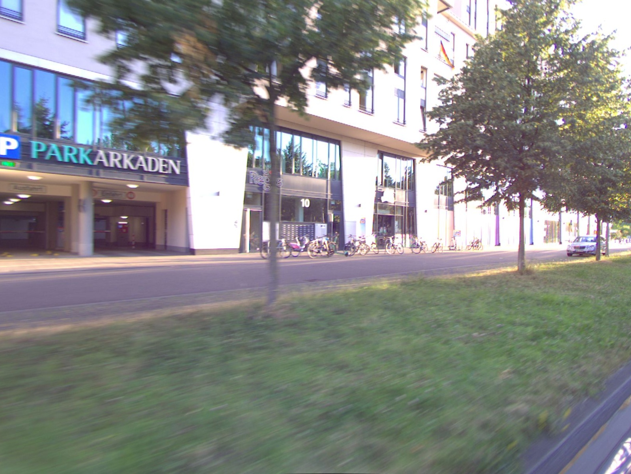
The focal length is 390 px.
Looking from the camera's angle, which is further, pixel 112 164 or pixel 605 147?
pixel 112 164

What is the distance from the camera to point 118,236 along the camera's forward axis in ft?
105

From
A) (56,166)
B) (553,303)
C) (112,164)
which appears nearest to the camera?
(553,303)

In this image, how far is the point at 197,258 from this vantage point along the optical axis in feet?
53.9

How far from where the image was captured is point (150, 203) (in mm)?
26117

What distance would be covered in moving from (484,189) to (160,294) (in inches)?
384

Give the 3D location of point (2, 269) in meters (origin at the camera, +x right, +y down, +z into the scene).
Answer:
(-9.09, 0.90, 11.85)

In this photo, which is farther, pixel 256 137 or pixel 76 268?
pixel 76 268

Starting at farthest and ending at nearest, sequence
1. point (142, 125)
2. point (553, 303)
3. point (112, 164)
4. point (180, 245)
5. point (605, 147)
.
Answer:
point (180, 245), point (112, 164), point (605, 147), point (553, 303), point (142, 125)

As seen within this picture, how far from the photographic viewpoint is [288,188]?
890 inches

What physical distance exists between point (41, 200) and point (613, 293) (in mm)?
28908

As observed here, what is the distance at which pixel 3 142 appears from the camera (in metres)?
14.3

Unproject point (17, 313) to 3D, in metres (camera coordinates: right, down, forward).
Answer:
(-4.82, 1.19, 6.59)

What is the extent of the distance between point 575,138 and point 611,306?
640cm

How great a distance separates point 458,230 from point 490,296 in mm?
23295

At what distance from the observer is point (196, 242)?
1897 centimetres

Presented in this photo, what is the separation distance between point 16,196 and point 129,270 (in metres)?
14.8

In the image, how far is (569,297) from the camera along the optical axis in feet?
25.0

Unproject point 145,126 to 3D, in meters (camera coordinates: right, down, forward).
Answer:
(-2.11, -1.32, 4.95)

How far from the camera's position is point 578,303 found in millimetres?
7065

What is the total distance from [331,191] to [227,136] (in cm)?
1995

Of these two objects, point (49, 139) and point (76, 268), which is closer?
point (76, 268)

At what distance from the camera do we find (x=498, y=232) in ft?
134
